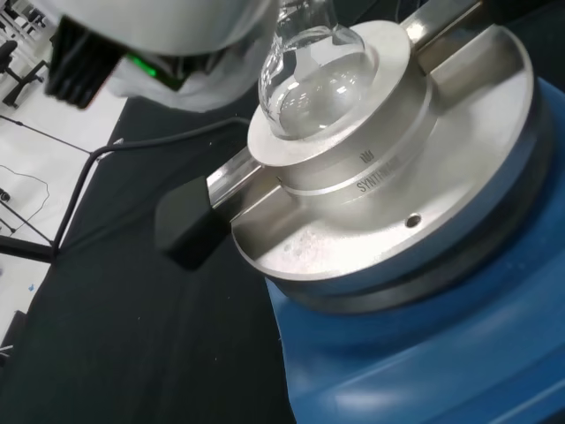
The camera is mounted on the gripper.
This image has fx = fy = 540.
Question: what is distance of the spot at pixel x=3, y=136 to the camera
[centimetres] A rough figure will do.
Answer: About 344 centimetres

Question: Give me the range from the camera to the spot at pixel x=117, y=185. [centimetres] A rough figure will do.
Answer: About 59 centimetres

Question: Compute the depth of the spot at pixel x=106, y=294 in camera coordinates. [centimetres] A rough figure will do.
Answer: About 45 centimetres

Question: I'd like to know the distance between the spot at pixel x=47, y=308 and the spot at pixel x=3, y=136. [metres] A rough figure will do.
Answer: About 3.38 metres

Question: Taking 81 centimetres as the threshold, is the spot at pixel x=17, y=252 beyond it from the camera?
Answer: No

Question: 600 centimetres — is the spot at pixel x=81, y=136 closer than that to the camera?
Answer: Yes

